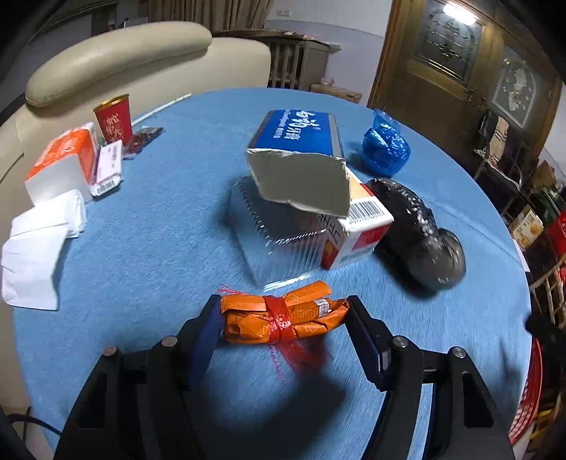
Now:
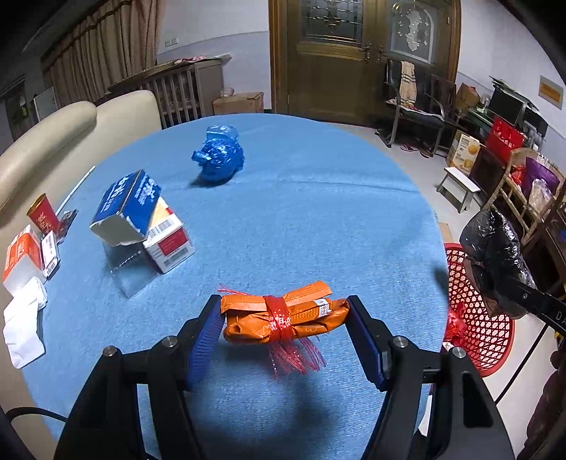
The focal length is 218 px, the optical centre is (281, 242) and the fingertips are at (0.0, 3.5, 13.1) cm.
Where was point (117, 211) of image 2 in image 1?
[328, 152]
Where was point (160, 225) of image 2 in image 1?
[362, 205]
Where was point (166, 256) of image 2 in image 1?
[351, 251]
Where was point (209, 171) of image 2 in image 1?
[379, 159]
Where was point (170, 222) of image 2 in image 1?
[376, 207]
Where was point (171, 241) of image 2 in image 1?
[372, 234]
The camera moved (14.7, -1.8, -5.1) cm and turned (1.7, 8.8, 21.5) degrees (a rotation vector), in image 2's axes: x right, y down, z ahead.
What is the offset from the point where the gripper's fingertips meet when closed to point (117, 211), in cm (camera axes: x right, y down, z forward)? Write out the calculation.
In image 1: (328, 152)
Lens distortion: too large to triangulate
Depth ≈ 15.9 cm
Right of the camera ≈ -15.3 cm
Down from the camera ≈ -2.9 cm
From the fingertips = (right, down, depth) - fingertips = (-15.3, -2.9, 15.9) - (0.0, 3.5, 13.1) = (-15.3, -6.4, 2.8) cm
Between the fingers? no
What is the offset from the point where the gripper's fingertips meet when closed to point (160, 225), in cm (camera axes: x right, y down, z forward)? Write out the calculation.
In image 1: (362, 205)
Lens distortion: too large to triangulate
Depth ≈ 19.9 cm
Right of the camera ≈ -12.6 cm
Down from the camera ≈ -1.8 cm
From the fingertips = (right, down, depth) - fingertips = (-12.6, -1.8, 19.9) - (0.0, 3.5, 13.1) = (-12.6, -5.3, 6.8) cm
Between the fingers? no
